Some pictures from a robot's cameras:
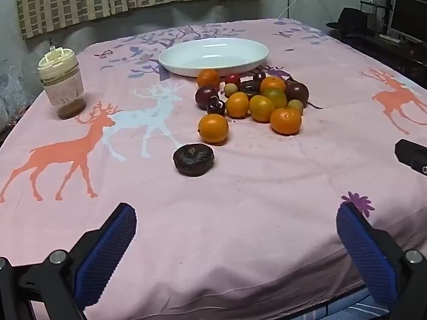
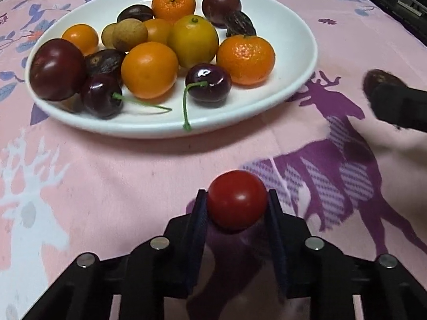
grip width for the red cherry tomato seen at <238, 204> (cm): 3
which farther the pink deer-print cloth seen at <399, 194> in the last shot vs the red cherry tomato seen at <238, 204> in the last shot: pink deer-print cloth
